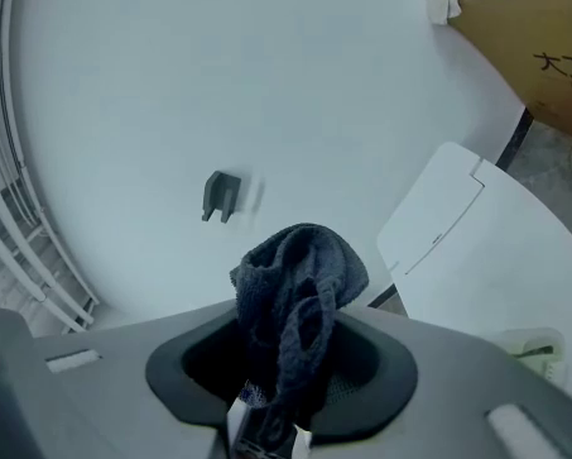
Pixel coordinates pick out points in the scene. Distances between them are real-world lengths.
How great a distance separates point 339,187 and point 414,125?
32.9cm

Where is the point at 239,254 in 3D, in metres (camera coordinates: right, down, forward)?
(-0.228, 0.127, 0.920)

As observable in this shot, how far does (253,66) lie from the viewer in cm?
39.6

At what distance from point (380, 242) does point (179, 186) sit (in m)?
0.78

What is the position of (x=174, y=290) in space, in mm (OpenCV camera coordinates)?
(-784, 450, 1227)

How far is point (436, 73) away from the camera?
35.9 centimetres

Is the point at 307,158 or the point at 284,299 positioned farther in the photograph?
the point at 307,158

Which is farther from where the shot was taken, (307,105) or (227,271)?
(227,271)

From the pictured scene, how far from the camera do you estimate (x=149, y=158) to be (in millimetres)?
594

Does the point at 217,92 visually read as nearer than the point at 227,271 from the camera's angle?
Yes

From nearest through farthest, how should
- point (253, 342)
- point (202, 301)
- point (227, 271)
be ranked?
point (253, 342)
point (227, 271)
point (202, 301)

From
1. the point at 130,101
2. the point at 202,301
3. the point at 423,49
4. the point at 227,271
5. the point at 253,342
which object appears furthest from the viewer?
the point at 202,301

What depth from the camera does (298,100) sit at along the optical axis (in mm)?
459

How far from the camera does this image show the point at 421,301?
16.63 inches

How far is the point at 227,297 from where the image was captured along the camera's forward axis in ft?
4.00

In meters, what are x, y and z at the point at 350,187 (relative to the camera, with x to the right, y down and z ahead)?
(0.232, -0.145, 0.647)

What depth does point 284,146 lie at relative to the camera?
0.56 meters

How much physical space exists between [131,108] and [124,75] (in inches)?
4.65

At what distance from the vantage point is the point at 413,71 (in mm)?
367

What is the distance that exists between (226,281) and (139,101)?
97.7cm

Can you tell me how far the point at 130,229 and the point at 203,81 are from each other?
2.857 feet

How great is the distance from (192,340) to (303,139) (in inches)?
22.86

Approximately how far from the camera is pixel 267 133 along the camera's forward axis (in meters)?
0.53
